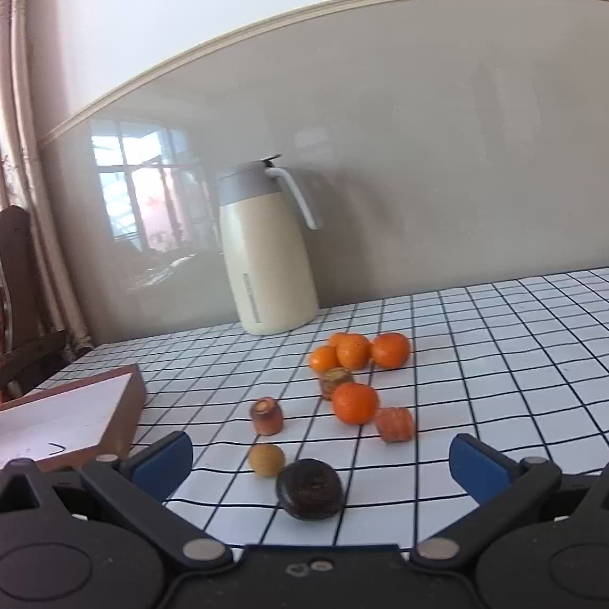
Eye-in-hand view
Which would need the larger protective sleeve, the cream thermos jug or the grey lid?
the cream thermos jug
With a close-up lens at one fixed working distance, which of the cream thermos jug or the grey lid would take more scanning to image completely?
the cream thermos jug
